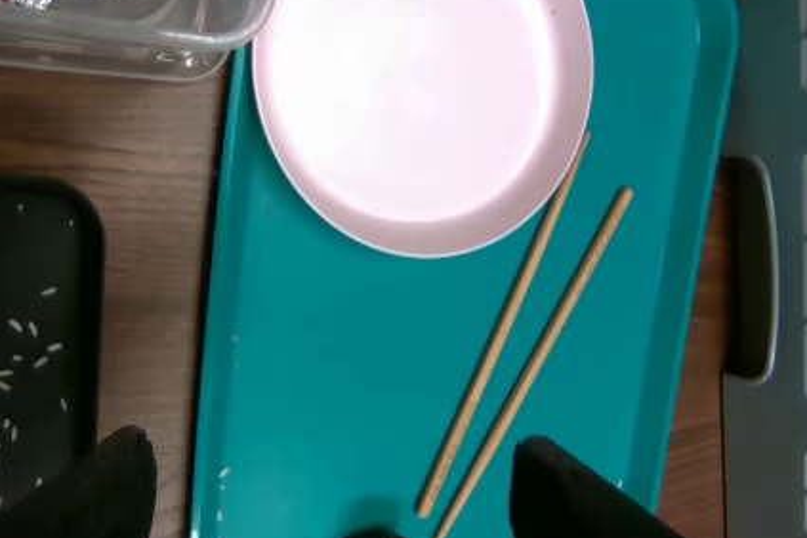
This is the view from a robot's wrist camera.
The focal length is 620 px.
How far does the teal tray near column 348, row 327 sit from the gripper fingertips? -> Distance from the fingertips to the teal tray near column 348, row 327: 23.5 centimeters.
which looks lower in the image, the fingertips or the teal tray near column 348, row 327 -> The fingertips are lower in the image.
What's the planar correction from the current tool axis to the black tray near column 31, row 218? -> To line the gripper up with the black tray near column 31, row 218 in its own frame, it should move 13.3 centimeters to the left and 3.8 centimeters down.
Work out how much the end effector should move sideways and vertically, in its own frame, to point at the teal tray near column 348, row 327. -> Aligning the claw with the teal tray near column 348, row 327 in the gripper frame takes 0.6 centimeters to the right and 11.4 centimeters down.
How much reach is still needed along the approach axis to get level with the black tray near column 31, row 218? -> Along where the gripper points, the separation between its tips and the black tray near column 31, row 218 is 17.6 centimeters.
